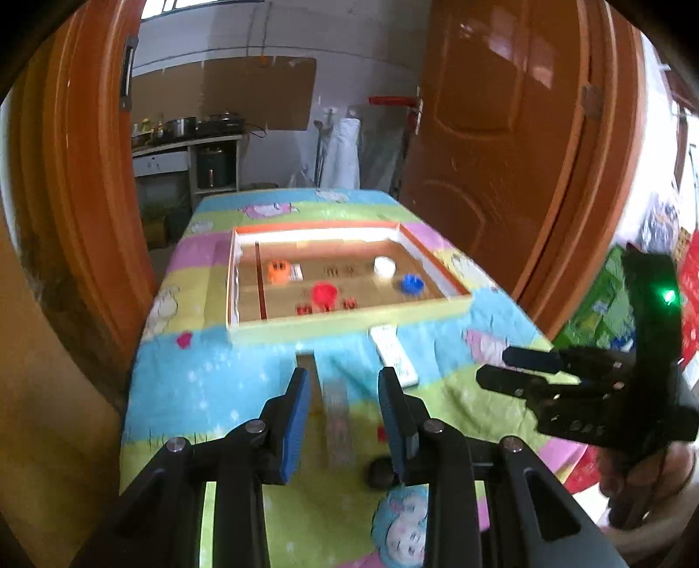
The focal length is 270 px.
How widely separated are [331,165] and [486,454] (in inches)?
64.88

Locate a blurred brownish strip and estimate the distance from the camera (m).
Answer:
(333, 414), 0.198 m

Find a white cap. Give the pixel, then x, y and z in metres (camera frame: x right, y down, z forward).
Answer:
(385,265), at (0.055, -0.056, 0.376)

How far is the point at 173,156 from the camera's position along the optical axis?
1205 mm

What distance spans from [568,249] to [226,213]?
2.681 feet

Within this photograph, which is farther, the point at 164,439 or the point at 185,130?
the point at 185,130

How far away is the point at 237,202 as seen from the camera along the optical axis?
585mm

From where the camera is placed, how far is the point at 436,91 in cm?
80.1

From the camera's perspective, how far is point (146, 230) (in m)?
1.44

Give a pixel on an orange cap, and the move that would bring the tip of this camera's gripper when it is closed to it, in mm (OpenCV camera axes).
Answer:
[279,271], offset (-84, -77, 199)

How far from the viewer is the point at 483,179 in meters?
0.70

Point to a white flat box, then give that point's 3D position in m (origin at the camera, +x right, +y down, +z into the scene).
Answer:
(393, 354), at (0.047, 0.049, 0.264)

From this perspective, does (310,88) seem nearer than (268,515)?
No

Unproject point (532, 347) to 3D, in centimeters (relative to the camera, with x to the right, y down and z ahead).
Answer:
(26.4, 5.9, 31.2)

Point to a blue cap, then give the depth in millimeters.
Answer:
(412, 284), 360 millimeters

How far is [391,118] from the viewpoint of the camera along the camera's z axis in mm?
1524

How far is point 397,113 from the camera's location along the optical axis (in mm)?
1405

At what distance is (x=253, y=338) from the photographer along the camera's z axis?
0.25 m

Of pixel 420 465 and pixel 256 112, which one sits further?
pixel 256 112

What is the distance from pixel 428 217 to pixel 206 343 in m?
1.02

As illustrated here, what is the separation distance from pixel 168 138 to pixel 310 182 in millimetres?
1009

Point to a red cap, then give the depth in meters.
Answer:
(324, 292), 0.322 meters

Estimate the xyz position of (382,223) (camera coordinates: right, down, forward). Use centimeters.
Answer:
(6.5, -14.8, 46.8)
